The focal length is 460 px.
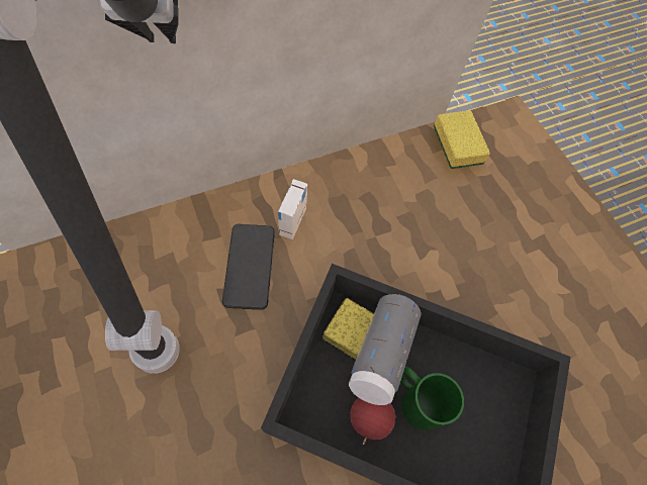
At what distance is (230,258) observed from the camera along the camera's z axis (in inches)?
31.26

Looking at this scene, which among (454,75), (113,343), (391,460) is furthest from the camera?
(454,75)

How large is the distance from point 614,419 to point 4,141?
112.3cm

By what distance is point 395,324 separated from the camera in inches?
25.80

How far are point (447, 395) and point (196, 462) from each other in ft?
1.228

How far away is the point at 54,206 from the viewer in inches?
16.40

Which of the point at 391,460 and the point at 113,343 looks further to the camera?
the point at 391,460

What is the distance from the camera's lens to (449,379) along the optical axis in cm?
64.4

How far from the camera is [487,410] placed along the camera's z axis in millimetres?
713

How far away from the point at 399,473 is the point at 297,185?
1.535 ft

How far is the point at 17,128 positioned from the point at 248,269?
465 mm

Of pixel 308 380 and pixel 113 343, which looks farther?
pixel 308 380

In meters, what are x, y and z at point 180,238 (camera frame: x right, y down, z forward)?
(-0.251, -0.006, 0.813)

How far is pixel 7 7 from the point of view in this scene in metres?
0.294

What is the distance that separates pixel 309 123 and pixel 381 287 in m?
0.558

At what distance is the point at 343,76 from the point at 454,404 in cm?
71.9

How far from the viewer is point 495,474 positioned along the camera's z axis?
2.212 feet

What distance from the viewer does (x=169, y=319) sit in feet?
2.455

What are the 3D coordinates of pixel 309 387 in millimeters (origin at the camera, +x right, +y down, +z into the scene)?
(-21, 223, 712)

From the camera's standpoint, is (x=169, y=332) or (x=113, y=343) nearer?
(x=113, y=343)

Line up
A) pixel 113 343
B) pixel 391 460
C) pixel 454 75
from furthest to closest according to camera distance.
1. pixel 454 75
2. pixel 391 460
3. pixel 113 343

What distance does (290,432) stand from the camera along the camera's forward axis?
61.5cm

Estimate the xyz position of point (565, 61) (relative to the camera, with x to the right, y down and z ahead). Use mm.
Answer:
(1191, -892, 2281)
